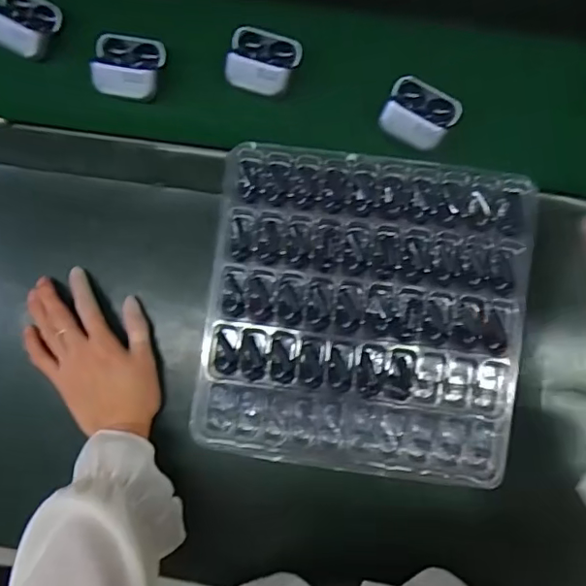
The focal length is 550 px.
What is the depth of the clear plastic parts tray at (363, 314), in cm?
45.5
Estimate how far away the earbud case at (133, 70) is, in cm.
50.6
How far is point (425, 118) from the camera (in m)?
0.48
